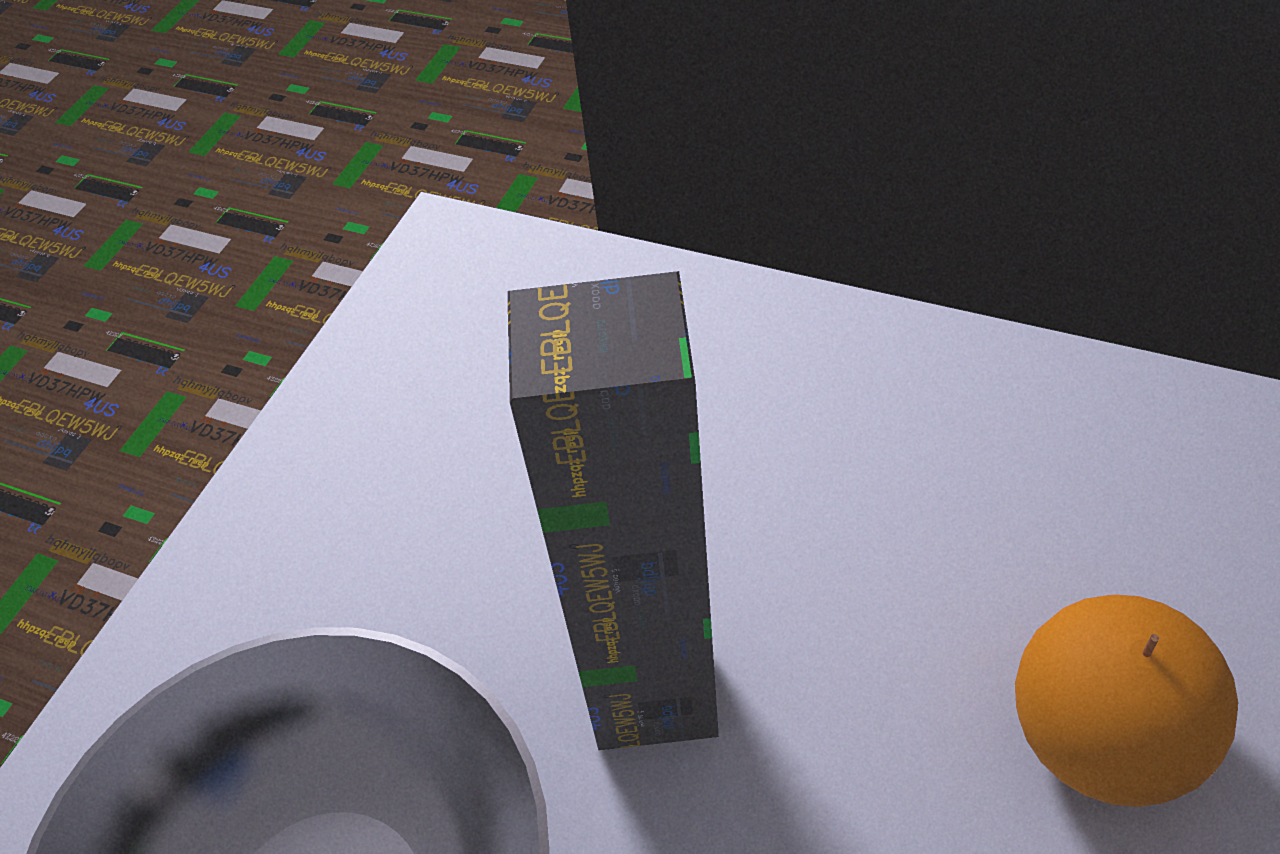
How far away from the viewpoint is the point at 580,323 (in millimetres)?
298

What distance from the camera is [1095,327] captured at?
813 mm

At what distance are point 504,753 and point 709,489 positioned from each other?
15.3 centimetres

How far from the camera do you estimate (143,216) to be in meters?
1.725

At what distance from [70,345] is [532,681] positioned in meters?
1.331

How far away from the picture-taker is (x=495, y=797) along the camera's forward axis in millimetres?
405

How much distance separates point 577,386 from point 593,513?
0.162 ft

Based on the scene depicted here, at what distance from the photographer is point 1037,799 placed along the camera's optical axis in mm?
417

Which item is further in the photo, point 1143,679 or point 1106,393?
point 1106,393

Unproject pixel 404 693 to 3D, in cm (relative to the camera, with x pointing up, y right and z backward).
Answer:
(-9.3, -8.2, -42.5)

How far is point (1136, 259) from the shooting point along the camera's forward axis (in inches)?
29.86

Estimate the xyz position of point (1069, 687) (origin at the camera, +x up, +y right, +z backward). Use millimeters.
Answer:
(-82, 135, -383)

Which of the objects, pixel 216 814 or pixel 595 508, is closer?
pixel 595 508

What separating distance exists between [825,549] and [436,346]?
20.8 centimetres

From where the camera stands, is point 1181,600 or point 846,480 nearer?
point 1181,600

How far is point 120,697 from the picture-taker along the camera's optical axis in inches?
18.47

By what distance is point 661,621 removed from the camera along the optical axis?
1.216ft
